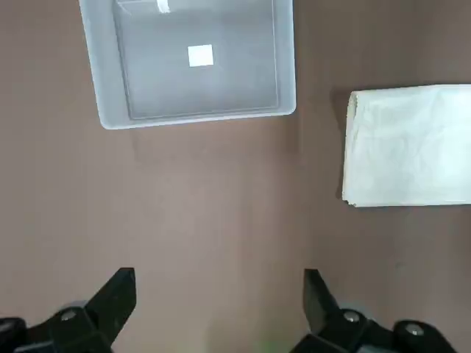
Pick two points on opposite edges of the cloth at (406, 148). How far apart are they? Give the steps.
Physical size ~ 22.9 cm
Endpoints: (406, 88), (406, 204)
Size in the image = 204 - 88 = 116 px
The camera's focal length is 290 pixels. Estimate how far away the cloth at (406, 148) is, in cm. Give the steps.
Depth = focal length * physical size / size in the image = 290 * 22.9 / 116 = 57.2 cm
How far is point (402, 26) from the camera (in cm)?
52.8
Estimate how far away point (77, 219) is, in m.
0.61
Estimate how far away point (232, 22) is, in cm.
53.2
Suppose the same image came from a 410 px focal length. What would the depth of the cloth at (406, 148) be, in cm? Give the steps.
Depth = focal length * physical size / size in the image = 410 * 22.9 / 116 = 80.9 cm
